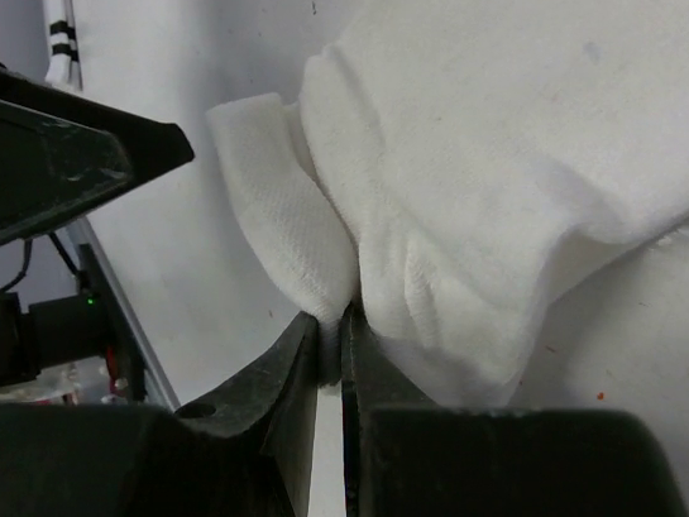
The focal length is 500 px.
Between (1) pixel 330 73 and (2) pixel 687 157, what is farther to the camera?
(1) pixel 330 73

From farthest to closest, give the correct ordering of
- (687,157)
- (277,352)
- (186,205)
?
(186,205) > (277,352) > (687,157)

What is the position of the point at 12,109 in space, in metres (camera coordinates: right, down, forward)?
(-0.083, -0.037, 0.123)

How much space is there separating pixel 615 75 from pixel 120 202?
38.7cm

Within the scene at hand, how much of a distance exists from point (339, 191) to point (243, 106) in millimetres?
40

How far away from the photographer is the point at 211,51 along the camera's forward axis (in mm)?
210

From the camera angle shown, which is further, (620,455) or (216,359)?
(216,359)

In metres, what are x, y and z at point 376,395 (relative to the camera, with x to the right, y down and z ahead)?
(0.005, 0.023, 0.083)

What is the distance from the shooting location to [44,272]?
2.399 ft

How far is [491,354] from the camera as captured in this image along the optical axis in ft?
0.354

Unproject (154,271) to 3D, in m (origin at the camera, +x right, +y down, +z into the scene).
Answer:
(-0.131, 0.009, 0.345)

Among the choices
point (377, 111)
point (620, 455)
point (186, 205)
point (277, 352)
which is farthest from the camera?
point (186, 205)

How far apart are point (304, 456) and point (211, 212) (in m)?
0.177

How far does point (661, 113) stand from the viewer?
0.078m

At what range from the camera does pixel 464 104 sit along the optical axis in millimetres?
109

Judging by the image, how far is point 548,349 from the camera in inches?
4.04

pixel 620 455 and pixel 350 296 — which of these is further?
pixel 350 296

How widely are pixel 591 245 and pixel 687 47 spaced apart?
34mm

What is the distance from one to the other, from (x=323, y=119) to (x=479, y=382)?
0.083m

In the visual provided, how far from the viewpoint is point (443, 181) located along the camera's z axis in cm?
11.4

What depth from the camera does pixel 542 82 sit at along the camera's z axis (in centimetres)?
9.3

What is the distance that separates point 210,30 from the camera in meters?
0.208

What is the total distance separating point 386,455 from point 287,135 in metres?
0.132
